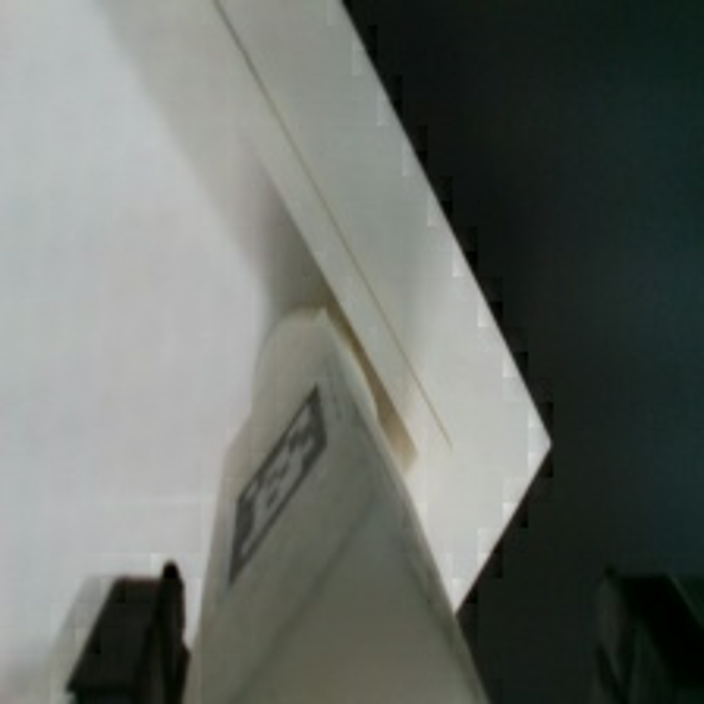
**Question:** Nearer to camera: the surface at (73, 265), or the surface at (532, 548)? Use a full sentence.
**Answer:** The nearer to the camera, of the surface at (73, 265) and the surface at (532, 548), is the surface at (73, 265).

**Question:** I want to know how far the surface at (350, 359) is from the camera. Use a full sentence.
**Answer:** From the look of it, the surface at (350, 359) is 12.0 centimetres from the camera.

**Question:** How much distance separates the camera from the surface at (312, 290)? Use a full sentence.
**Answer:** In this image, the depth of the surface at (312, 290) is roughly 14.0 centimetres.

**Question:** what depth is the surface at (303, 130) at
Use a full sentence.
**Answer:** The surface at (303, 130) has a depth from the camera of 11.2 centimetres.

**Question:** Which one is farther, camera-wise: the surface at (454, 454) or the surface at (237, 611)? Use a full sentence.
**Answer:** Comparing the surface at (454, 454) with the surface at (237, 611), the object at greater depth is the surface at (454, 454).

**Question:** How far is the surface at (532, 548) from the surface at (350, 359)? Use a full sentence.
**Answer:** Measured point to point, the surface at (532, 548) and the surface at (350, 359) are 8.3 centimetres apart.

